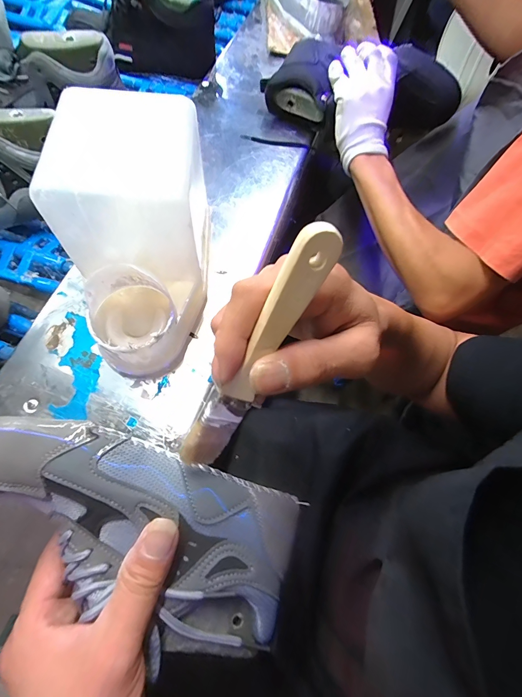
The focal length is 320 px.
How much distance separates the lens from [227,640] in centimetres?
21.1

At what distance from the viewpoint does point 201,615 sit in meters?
0.213

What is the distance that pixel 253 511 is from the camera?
226 mm

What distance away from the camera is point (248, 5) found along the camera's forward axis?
31.35 inches

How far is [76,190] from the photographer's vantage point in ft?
0.874

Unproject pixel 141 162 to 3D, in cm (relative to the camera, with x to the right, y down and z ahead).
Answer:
(-11.1, -17.3, 29.7)

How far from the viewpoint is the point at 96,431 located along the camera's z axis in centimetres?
20.6

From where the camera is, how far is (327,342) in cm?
17.9

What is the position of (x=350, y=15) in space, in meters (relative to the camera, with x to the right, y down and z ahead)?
(0.201, -0.748, 0.718)

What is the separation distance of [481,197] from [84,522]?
1.612 ft

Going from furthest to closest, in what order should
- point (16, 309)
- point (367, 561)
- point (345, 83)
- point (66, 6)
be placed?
point (66, 6), point (16, 309), point (345, 83), point (367, 561)

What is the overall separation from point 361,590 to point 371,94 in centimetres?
64.0

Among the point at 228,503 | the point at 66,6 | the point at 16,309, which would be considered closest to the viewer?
the point at 228,503

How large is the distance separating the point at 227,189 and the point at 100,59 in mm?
271

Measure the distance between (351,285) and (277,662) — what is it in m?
0.443

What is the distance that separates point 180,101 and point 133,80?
43.5 centimetres

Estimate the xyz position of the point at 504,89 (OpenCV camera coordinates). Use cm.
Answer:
(32.8, -34.9, 43.1)

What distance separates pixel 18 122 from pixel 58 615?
1.664ft

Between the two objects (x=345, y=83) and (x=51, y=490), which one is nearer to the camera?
(x=51, y=490)

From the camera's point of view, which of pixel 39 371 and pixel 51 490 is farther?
pixel 39 371

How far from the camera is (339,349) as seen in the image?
0.179m

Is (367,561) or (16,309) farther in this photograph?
(16,309)

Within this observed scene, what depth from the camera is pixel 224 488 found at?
23.0cm
